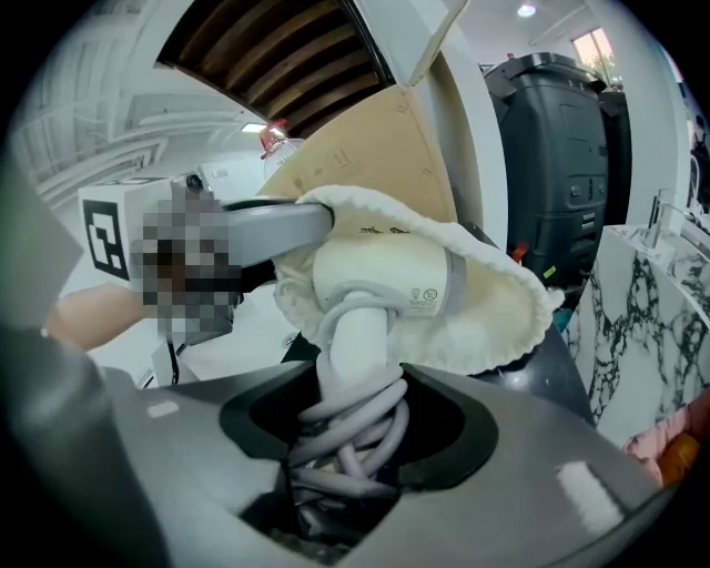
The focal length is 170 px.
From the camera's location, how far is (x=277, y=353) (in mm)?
414

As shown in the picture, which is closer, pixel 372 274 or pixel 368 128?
pixel 372 274

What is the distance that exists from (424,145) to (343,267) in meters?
0.289

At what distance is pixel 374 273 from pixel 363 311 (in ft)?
0.095

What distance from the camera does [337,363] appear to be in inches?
3.65

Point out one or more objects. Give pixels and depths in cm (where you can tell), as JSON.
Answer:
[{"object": "white hair dryer", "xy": [383, 279], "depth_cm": 12.0}, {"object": "cream cloth bag", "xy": [499, 312]}]

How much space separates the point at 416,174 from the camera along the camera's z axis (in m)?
0.280

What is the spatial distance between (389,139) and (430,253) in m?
0.262

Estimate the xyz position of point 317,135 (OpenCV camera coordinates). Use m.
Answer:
(-0.076, -0.280, 0.259)

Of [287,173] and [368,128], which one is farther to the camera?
[287,173]

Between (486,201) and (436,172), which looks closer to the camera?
(436,172)

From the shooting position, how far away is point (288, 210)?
92 mm

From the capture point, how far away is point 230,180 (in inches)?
86.79

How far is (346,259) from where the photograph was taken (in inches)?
4.82

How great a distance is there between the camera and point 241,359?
0.387 metres

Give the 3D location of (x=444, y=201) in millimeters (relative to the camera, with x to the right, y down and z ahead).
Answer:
(179, -164, 304)

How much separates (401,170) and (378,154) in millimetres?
51

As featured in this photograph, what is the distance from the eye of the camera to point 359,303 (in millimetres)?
110
